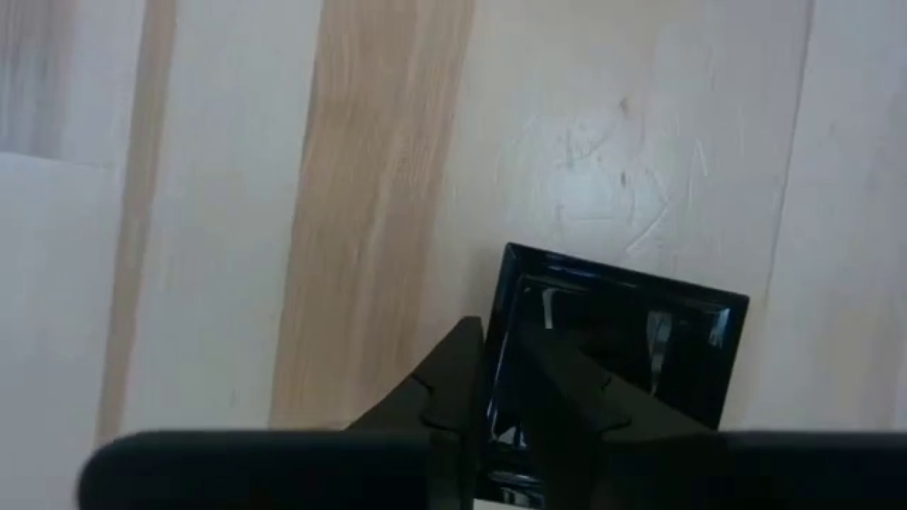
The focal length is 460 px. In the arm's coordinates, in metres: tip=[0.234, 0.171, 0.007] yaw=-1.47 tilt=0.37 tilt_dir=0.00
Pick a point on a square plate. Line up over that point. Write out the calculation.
Square plate: at (622, 347)
Going straight down, the gripper lands at: (490, 328)
Error right in the image: about 0.027 m
Error up in the image: about -0.001 m
Image right, in the arm's axes = (cos(yaw), sin(yaw)) = (cos(-1.47), sin(-1.47)) = (0.101, -0.995)
Image up, in the arm's axes = (-sin(yaw), cos(yaw)) = (0.995, 0.101)
Move = error right * image right + error up * image up = 0.027 * (0.101, -0.995) + (-0.001) * (0.995, 0.101) = (0.002, -0.027) m
Goal = tip + move = (0.234, 0.171) + (0.002, -0.027) = (0.236, 0.144) m
Distance to move = sqrt(0.002^2 + (-0.027)^2) = 0.027 m
Lined up before moving (within 0.02 m)? 0.027 >= 0.02, so no
